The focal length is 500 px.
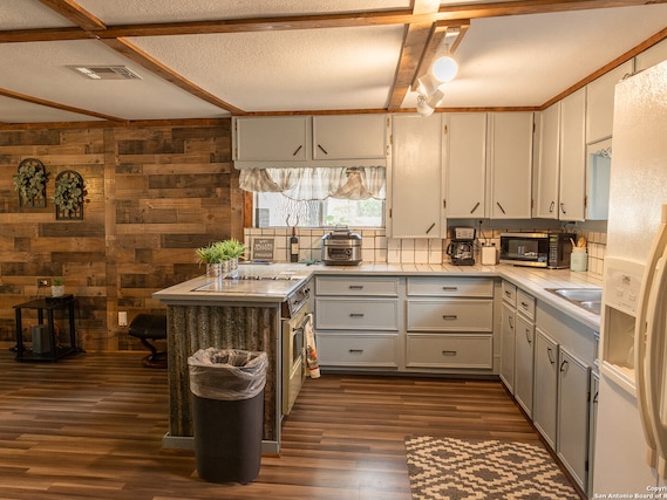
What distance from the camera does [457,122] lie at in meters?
4.13

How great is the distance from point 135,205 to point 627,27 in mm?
4005

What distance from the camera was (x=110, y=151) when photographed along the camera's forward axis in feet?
15.1

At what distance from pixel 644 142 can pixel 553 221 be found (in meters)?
3.13

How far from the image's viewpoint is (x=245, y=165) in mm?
4283

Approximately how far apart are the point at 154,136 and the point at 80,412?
2.49 metres

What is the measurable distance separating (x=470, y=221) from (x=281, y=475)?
2825mm

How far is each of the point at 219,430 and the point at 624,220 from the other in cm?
196

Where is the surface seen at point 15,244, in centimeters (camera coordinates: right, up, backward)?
(-309, 6, -477)

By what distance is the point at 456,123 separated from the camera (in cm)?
413

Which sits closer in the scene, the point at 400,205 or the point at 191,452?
the point at 191,452

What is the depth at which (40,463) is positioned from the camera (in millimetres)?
2643

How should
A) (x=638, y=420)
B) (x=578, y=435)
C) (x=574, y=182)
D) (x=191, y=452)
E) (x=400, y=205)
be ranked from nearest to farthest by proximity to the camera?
(x=638, y=420) → (x=578, y=435) → (x=191, y=452) → (x=574, y=182) → (x=400, y=205)

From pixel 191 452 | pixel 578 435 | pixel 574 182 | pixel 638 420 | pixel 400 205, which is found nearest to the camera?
pixel 638 420

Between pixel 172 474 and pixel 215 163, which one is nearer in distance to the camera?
pixel 172 474

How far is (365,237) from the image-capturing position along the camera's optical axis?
455cm

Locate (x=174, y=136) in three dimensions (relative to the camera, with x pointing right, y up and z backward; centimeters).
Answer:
(-147, 105, -455)

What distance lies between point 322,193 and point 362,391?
5.75 feet

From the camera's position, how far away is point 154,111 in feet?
13.6

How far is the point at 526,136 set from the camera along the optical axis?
411 centimetres

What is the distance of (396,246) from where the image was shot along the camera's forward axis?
4512mm

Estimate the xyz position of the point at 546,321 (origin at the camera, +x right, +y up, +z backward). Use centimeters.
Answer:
(118, -40, -279)

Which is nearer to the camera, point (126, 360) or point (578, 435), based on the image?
point (578, 435)
